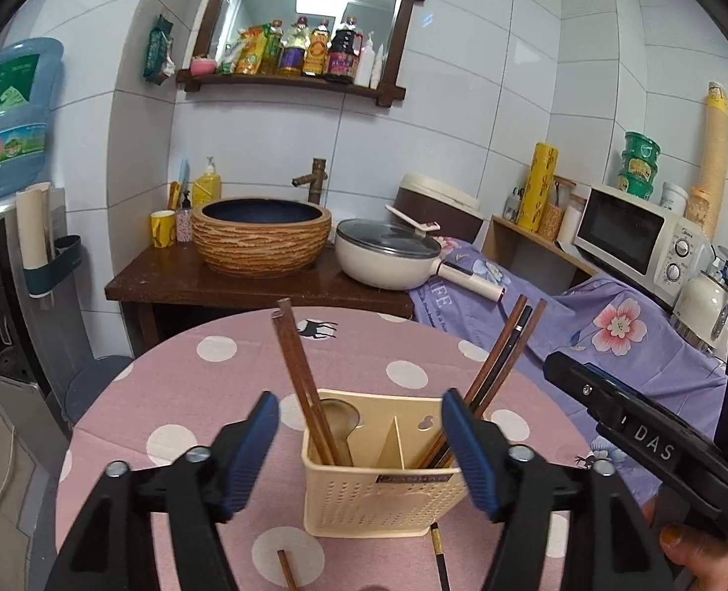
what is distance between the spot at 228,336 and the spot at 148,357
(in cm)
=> ~15.2 cm
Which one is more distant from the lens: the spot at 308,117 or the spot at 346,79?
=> the spot at 308,117
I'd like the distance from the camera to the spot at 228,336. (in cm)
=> ~50.1 cm
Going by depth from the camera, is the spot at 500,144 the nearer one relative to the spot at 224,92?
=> no
